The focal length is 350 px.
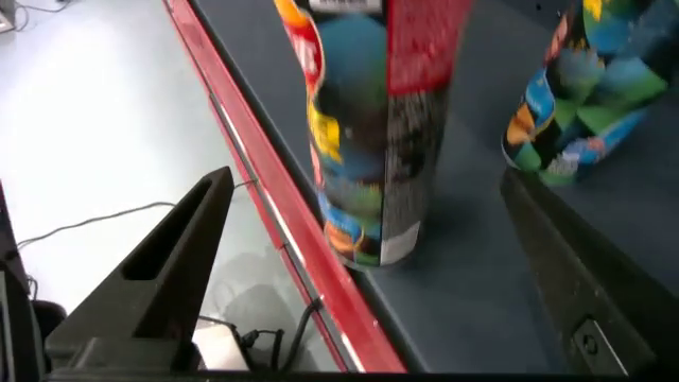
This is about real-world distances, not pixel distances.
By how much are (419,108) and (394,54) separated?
25mm

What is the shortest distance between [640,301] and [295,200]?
220 mm

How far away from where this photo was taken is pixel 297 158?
0.926 feet

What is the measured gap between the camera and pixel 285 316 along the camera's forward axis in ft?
3.59

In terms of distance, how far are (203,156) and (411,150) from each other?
145.8 centimetres

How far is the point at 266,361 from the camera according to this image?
104.0 centimetres

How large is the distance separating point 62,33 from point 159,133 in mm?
1224

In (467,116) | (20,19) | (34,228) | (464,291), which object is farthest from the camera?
(20,19)

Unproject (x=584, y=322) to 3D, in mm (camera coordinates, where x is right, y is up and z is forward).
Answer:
(57, -29, 81)

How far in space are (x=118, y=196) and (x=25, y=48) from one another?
1445 millimetres

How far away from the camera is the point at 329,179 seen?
0.15m

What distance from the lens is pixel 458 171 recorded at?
0.26 m

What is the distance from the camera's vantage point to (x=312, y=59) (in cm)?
9.6

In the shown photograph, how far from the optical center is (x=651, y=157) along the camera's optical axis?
0.25 m

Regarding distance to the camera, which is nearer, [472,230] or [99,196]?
[472,230]

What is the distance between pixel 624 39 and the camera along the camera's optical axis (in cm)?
16.2

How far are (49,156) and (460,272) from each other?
1942 millimetres

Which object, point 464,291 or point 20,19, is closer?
point 464,291

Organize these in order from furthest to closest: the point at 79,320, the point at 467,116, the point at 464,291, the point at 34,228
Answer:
the point at 34,228 → the point at 467,116 → the point at 464,291 → the point at 79,320

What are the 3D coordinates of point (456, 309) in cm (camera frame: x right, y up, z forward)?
(6.9, -6.6, 20.5)

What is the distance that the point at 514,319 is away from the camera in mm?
200

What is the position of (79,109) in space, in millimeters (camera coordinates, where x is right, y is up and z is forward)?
(-1266, 424, 1709)

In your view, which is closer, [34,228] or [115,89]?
[34,228]
